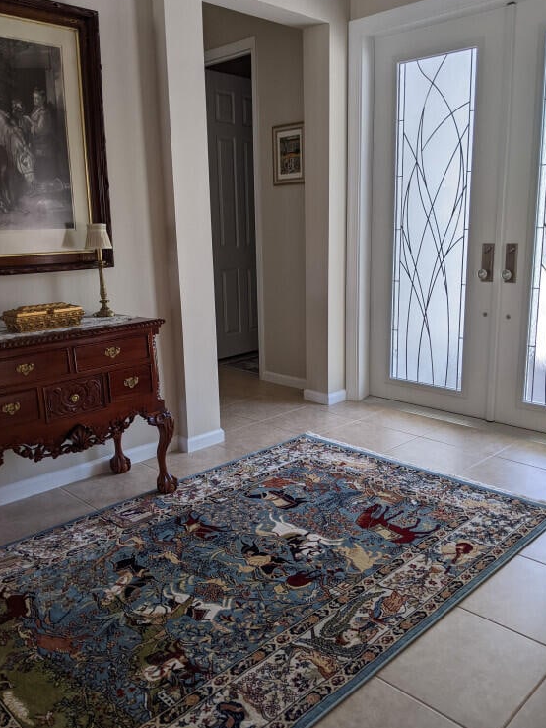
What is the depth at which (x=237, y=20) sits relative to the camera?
4944 millimetres

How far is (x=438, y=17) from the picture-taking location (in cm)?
385

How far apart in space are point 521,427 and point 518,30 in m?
2.26

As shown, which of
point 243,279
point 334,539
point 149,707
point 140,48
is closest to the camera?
point 149,707

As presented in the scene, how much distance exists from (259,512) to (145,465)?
3.01ft

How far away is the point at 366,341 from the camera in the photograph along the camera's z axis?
465cm

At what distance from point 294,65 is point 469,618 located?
12.6 feet

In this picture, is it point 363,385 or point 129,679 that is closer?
point 129,679

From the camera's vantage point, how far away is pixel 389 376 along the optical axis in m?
4.59

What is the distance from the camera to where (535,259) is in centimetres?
372

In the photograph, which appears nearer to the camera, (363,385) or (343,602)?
(343,602)

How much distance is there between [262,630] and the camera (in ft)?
7.07

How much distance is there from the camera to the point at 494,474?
10.9 feet

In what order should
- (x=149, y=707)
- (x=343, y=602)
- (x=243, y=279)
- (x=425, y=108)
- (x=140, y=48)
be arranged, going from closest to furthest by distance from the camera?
(x=149, y=707), (x=343, y=602), (x=140, y=48), (x=425, y=108), (x=243, y=279)

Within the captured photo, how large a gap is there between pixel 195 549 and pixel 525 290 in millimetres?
2434

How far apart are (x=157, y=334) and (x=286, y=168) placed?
2019 mm

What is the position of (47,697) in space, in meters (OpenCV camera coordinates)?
(-0.65, 0.97, 1.88)

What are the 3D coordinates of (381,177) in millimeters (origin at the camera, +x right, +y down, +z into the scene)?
(733, -1257, 4367)

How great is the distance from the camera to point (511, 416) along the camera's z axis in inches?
157

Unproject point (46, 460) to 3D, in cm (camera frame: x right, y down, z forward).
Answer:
(-115, 49, 328)

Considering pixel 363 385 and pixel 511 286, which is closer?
pixel 511 286

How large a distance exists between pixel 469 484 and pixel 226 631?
1.55 meters

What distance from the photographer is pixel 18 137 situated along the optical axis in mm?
2969
